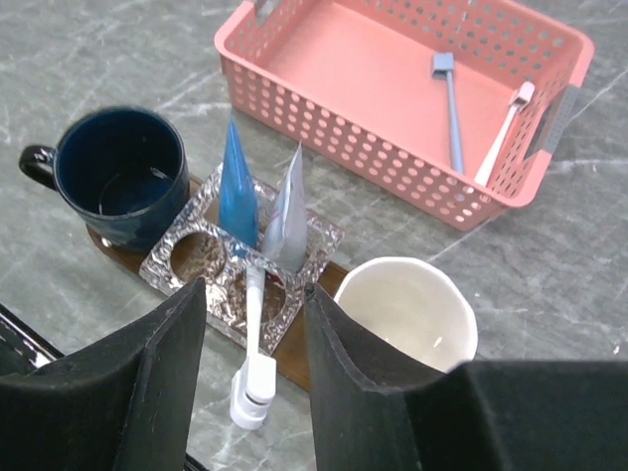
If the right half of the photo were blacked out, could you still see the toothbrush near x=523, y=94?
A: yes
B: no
B
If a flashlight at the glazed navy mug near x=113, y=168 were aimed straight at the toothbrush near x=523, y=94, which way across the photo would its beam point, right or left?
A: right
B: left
A
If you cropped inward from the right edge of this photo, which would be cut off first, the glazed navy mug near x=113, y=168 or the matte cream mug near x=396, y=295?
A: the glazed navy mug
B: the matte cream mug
B
